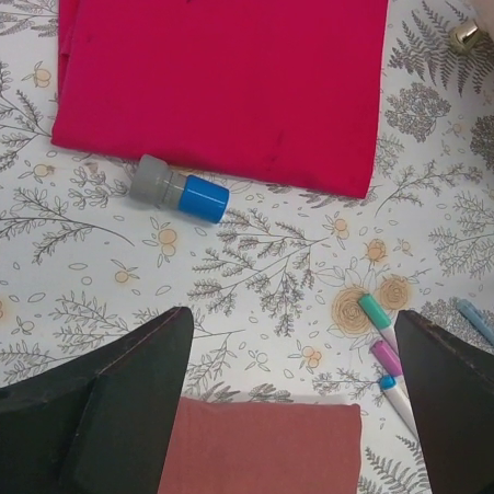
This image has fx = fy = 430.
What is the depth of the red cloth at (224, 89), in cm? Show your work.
Actual size ≈ 24.4 cm
Edges: (59, 80), (378, 99)
Size in pixels = √((378 - 59)² + (99 - 80)²) = 320 px
Distance from the camera = focal length · actual size / size in pixels = 430 · 24.4 / 320 = 32.8 cm
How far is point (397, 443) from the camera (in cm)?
34.9
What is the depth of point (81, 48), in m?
0.29
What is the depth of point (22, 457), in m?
0.06
